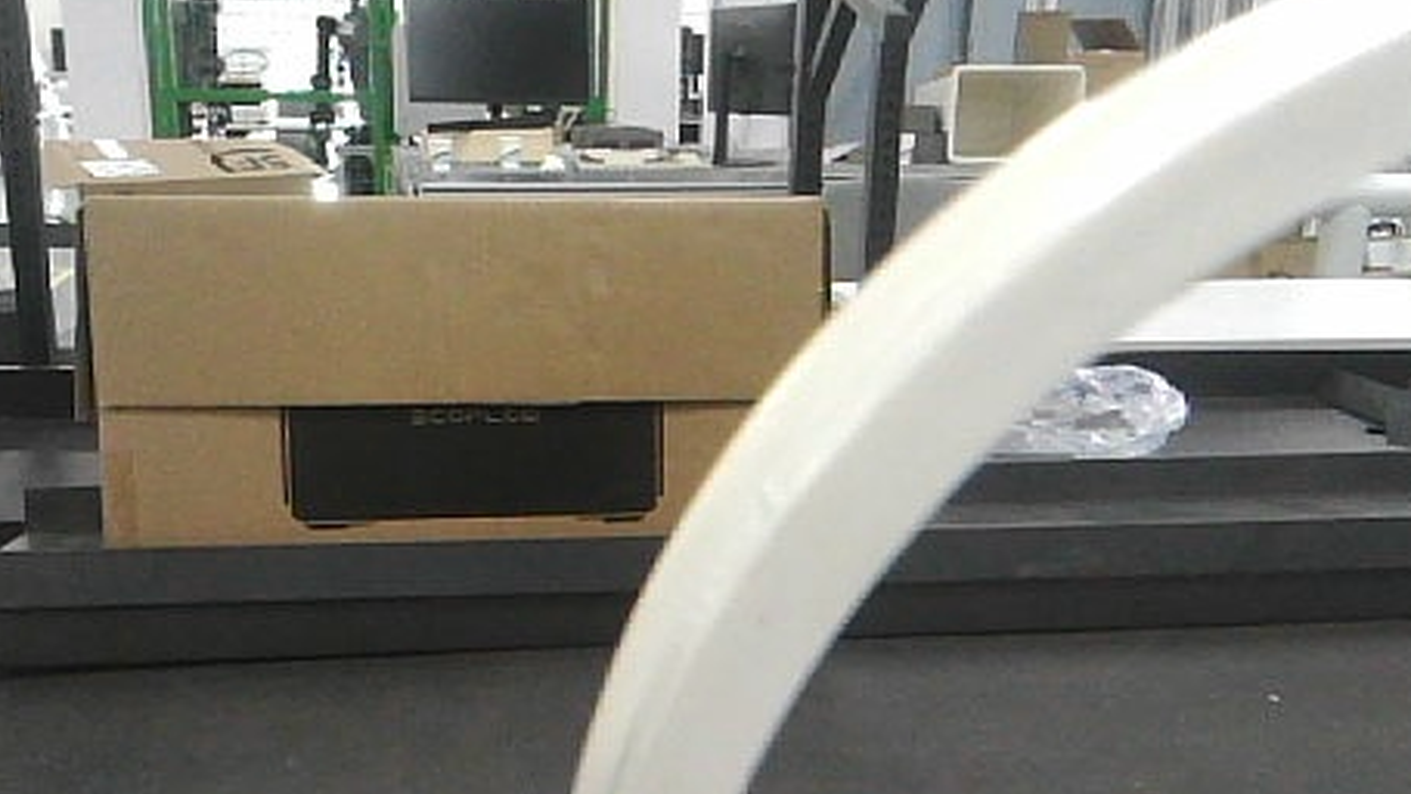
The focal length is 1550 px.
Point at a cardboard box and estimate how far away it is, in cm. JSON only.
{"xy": [376, 370], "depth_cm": 95.1}
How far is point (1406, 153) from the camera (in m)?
0.076
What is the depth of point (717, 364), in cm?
97.7
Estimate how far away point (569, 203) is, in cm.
94.6
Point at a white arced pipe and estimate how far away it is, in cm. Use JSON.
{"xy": [1161, 178], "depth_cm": 7.5}
